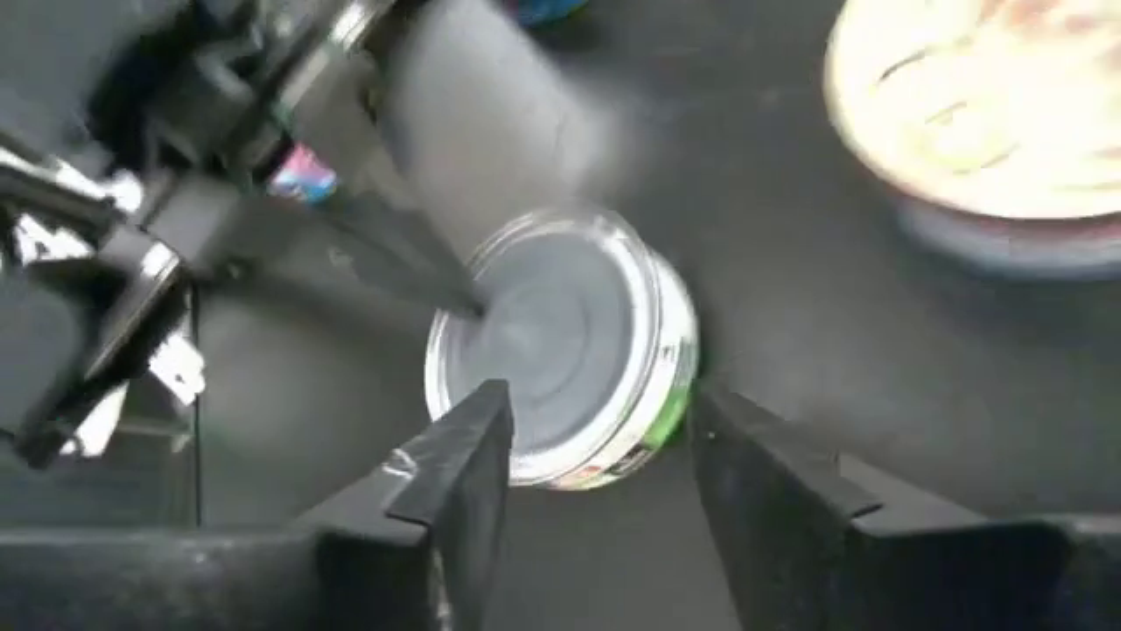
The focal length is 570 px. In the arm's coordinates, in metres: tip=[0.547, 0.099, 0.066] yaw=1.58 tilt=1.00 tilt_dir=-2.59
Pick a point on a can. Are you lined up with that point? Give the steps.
Can: pixel (627, 409)
Where the gripper would land if lowered straight down: (750, 467)
Error right in the picture ≈ -0.019 m
Error up in the picture ≈ 0.012 m
Picture right, in the arm's axes = (cos(yaw), sin(yaw)) = (cos(1.58), sin(1.58)) = (-0.009, 1.000)
Picture up, in the arm's axes = (-sin(yaw), cos(yaw)) = (-1.000, -0.009)
Move = error right × picture right + error up × picture up = -0.019 × (-0.009, 1.000) + 0.012 × (-1.000, -0.009) = (-0.012, -0.019) m
Goal = tip + move = (0.547, 0.099) + (-0.012, -0.019) = (0.535, 0.080) m
Distance to move = √((-0.012)² + (-0.019)²) = 0.022 m
Lined up (within 0.02 m)? 0.022 ≥ 0.02, so no
